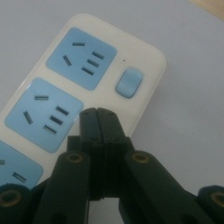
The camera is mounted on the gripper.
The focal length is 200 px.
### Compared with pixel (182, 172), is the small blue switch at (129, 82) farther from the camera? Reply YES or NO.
NO

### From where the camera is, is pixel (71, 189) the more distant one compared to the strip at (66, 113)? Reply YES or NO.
NO

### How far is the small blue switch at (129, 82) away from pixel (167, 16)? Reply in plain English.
A straight line from the small blue switch at (129, 82) to pixel (167, 16) would be 0.10 metres long.

